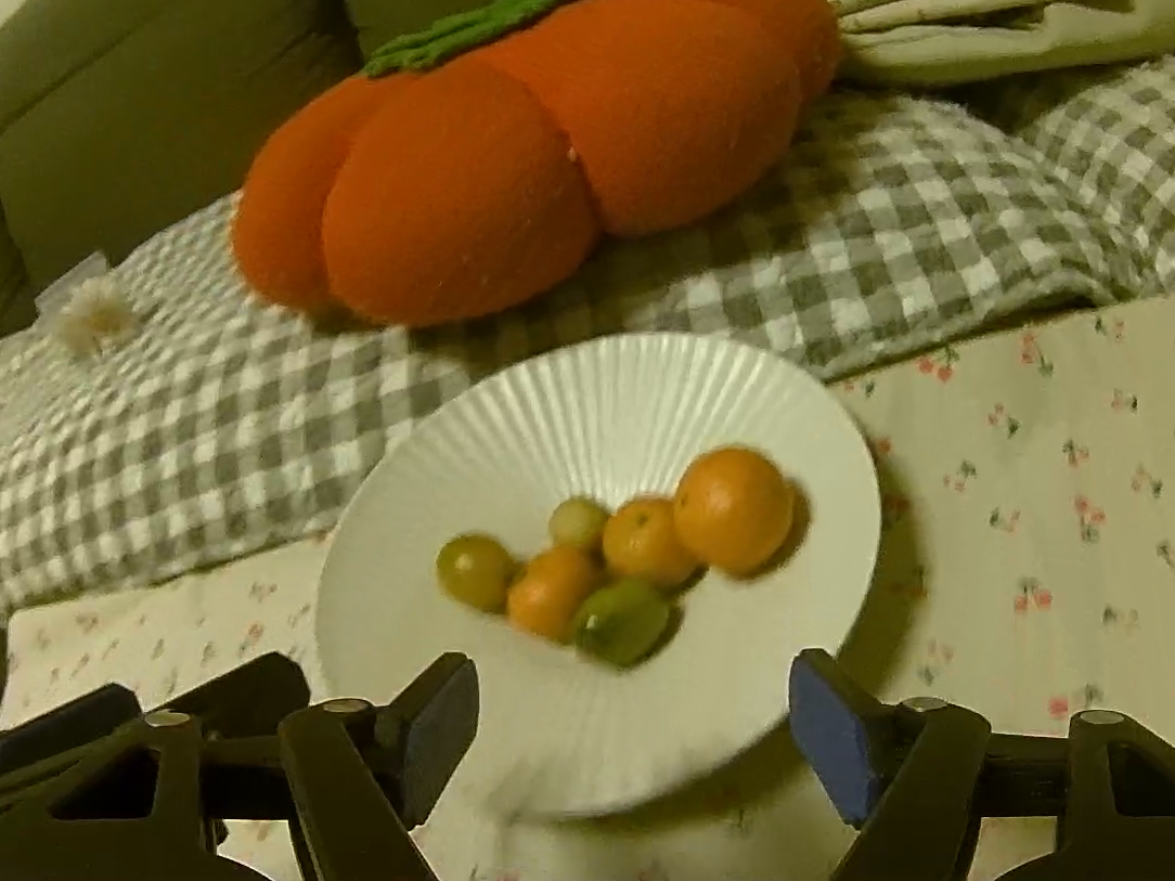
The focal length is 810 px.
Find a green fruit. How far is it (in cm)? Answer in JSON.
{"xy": [619, 626], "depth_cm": 26.1}
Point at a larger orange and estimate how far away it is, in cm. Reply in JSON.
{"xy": [733, 500], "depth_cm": 25.4}
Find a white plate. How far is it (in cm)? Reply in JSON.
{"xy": [612, 416], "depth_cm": 33.7}
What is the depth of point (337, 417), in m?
0.38
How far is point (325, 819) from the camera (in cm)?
6.9
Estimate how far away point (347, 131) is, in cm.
35.6
